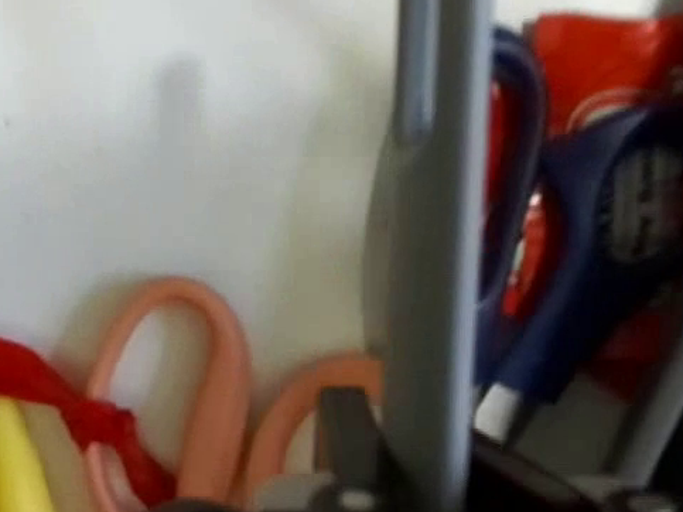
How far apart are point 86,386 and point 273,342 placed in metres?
0.047

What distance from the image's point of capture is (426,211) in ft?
0.449

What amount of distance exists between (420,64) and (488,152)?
0.339 ft

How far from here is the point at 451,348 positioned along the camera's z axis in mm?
137

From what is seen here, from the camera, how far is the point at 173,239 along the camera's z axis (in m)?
0.242

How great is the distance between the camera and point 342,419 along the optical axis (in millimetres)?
156

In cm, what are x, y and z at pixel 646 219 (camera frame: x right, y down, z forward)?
(6.6, -0.7, 24.4)

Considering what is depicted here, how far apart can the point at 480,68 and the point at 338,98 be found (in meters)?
0.109

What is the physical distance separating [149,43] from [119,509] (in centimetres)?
11.2

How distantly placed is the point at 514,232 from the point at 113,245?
0.091 meters

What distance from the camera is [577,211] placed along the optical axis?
23.6cm

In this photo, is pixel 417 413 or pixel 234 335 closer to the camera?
pixel 417 413

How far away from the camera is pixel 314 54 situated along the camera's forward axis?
0.784 feet

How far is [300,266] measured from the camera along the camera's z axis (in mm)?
246

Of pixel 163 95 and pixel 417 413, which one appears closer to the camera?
pixel 417 413

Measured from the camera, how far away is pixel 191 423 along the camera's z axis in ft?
0.808

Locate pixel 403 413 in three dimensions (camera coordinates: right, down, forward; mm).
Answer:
(8, 21, 141)

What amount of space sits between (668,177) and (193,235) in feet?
0.348

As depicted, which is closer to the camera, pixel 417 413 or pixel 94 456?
pixel 417 413

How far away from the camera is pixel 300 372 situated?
0.816 feet

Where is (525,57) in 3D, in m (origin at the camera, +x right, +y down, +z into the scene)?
(0.038, -0.041, 0.233)
